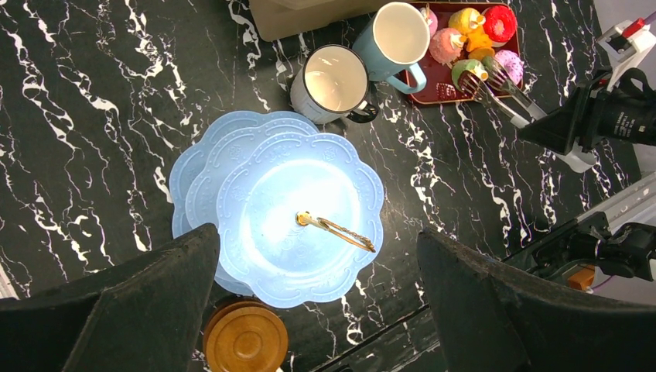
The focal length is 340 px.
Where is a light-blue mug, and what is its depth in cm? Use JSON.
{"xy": [390, 46], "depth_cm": 43.4}
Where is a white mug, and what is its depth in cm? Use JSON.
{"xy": [331, 81], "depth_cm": 42.3}
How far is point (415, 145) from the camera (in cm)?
56.7
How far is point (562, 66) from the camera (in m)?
0.66
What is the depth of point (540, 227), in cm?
64.6
